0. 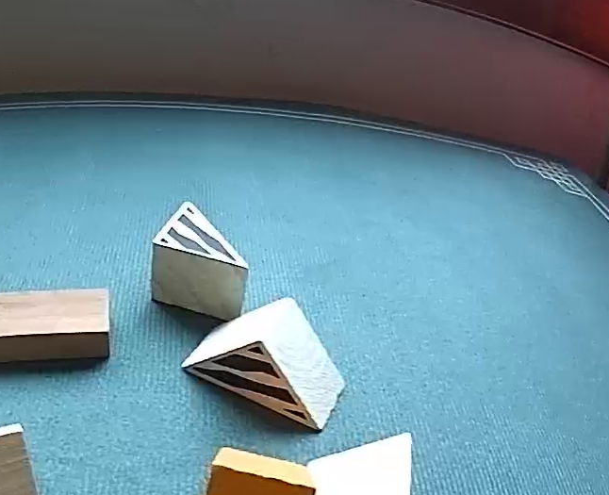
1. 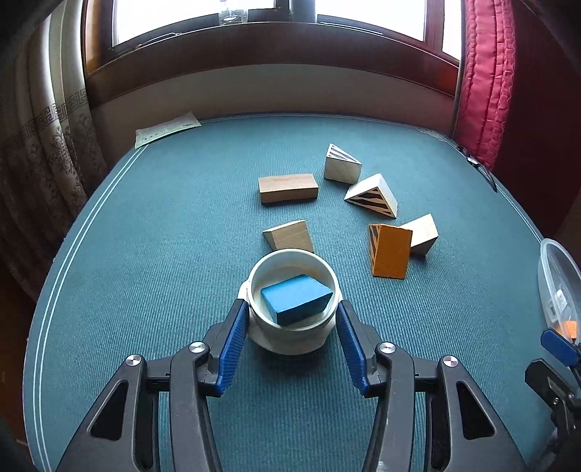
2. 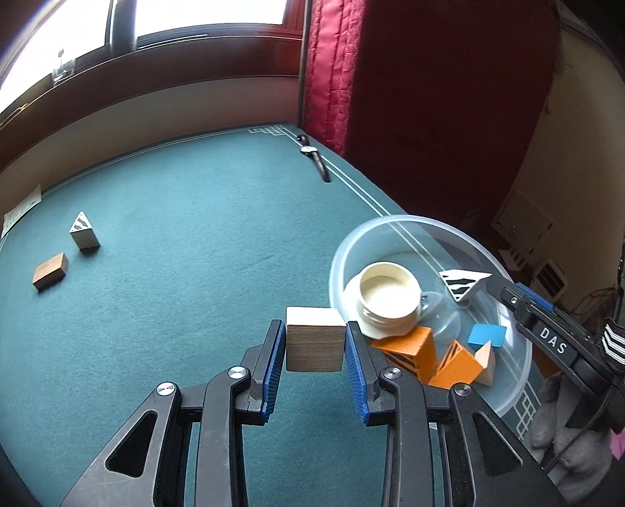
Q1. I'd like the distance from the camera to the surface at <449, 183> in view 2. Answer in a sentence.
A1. I'd say 668 millimeters.

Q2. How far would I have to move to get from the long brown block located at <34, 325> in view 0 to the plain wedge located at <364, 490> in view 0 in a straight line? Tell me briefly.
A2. Roughly 134 millimeters.

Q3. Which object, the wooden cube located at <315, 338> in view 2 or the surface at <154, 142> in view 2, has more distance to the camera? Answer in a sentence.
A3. The surface at <154, 142> in view 2, it's more distant.

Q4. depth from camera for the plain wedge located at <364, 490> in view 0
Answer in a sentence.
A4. I'd say 164 millimeters.

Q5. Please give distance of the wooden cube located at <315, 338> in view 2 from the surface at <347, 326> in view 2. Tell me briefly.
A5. Looks like 17 millimeters.

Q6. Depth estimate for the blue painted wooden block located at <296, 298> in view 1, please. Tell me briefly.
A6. About 110 millimeters from the camera.

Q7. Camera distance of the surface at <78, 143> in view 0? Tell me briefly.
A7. 383 millimeters from the camera.

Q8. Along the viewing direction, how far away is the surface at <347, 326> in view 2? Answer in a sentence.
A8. The surface at <347, 326> in view 2 sits about 114 millimeters away.

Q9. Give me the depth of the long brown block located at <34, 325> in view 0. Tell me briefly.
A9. Roughly 200 millimeters.

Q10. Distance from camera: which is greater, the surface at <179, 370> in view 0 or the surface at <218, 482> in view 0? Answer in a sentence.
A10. The surface at <179, 370> in view 0 is further.

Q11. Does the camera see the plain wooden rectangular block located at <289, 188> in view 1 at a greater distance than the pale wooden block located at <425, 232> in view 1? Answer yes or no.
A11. Yes.

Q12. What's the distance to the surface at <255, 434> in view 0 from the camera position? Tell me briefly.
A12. 196 millimeters from the camera.

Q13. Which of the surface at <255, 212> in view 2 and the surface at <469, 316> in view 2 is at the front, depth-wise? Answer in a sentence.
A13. The surface at <469, 316> in view 2 sits closer.

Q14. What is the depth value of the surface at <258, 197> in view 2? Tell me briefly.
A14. Estimated at 296 millimeters.

